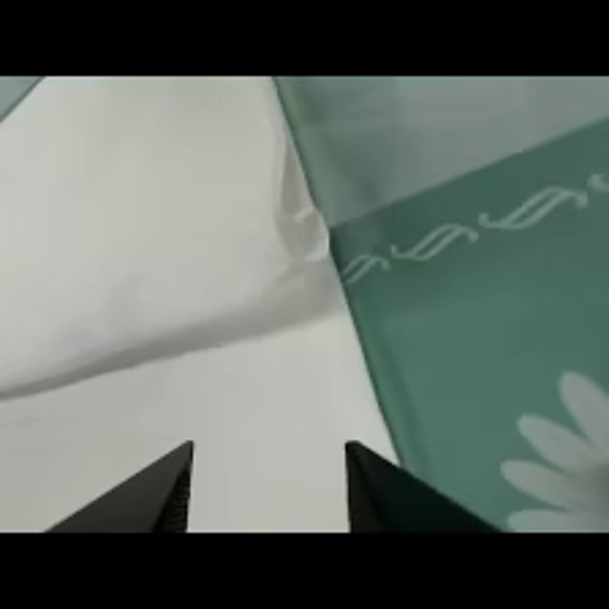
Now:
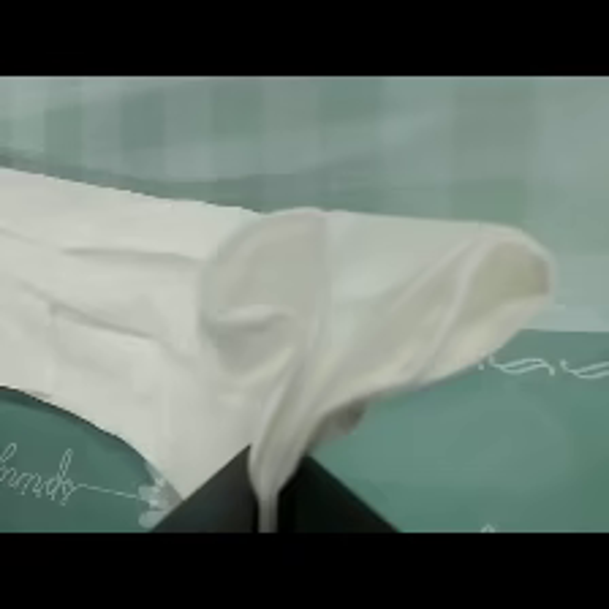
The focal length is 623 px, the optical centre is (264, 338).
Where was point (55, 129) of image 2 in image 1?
out of view
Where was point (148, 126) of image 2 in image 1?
out of view
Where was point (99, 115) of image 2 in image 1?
out of view
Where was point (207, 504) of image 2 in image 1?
on the gripper
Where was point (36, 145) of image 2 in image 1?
out of view
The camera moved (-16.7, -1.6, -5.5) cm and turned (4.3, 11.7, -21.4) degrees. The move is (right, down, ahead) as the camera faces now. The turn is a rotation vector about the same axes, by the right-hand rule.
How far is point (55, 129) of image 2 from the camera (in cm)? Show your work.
Match in image 1: out of view, so can't triangulate
Estimated depth ≈ 47.9 cm
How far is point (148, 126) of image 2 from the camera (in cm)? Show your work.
Match in image 1: out of view, so can't triangulate
Estimated depth ≈ 43.6 cm
